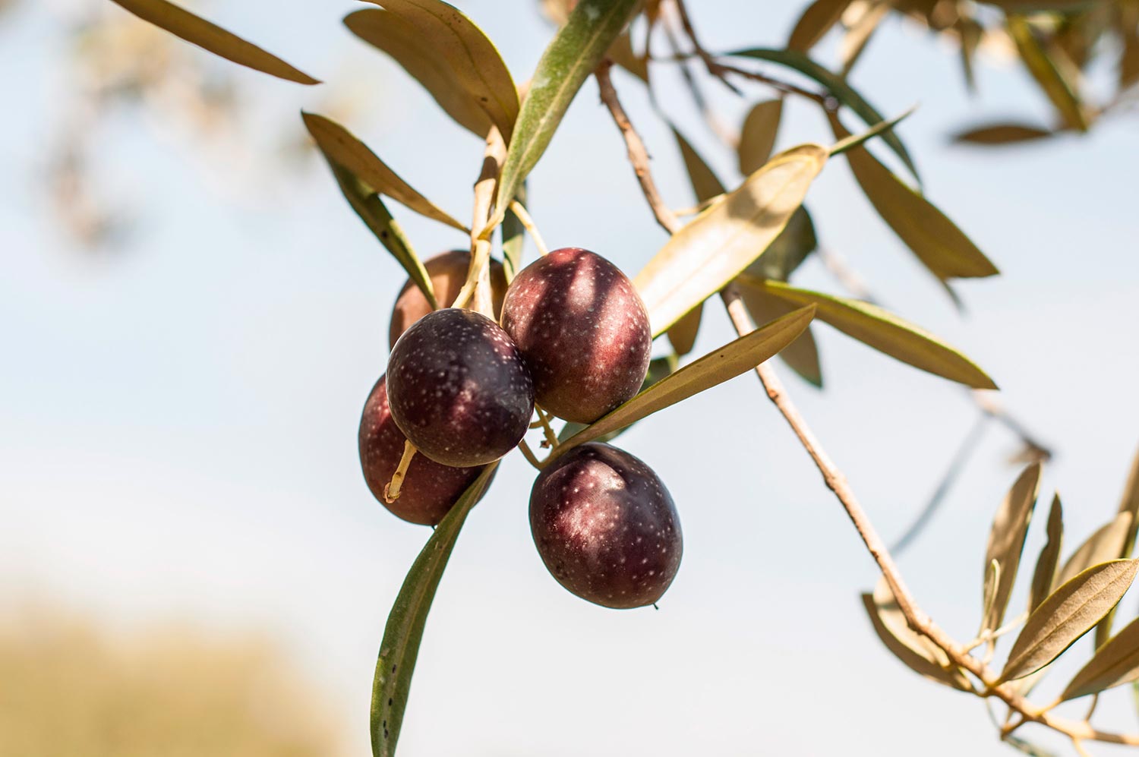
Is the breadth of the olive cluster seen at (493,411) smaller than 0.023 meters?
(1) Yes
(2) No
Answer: (2)
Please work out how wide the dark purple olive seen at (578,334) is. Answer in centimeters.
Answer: 1.7 centimeters.
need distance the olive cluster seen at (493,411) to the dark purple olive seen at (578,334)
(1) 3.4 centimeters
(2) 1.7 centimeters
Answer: (2)
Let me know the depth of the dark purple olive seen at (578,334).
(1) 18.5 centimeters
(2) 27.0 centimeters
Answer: (1)
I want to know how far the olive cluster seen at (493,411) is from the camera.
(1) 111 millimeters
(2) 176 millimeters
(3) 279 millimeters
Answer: (2)
